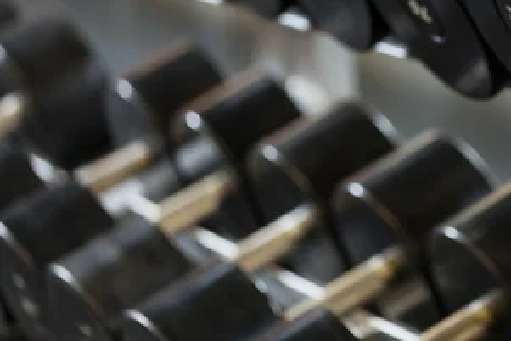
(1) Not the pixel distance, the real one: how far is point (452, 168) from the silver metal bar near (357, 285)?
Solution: 0.15 meters
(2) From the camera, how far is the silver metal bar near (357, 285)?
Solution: 2.07 meters
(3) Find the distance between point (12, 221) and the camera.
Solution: 2.22 meters
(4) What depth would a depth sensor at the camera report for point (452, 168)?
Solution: 2.14 meters
